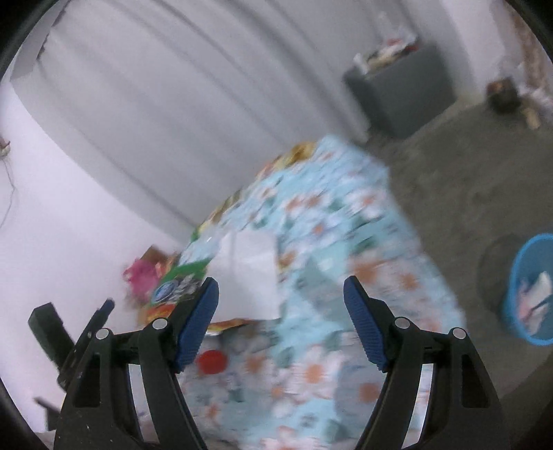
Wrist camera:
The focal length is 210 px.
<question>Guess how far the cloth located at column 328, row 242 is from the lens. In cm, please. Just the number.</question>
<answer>25.9</answer>
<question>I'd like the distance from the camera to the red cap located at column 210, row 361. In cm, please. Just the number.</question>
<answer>26.2</answer>
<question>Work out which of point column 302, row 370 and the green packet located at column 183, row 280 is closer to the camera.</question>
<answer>point column 302, row 370</answer>
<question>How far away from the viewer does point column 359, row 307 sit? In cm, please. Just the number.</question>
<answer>8.9</answer>
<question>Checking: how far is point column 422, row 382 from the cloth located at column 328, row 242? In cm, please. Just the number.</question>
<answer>19.3</answer>
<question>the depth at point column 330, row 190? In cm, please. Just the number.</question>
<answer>31.4</answer>
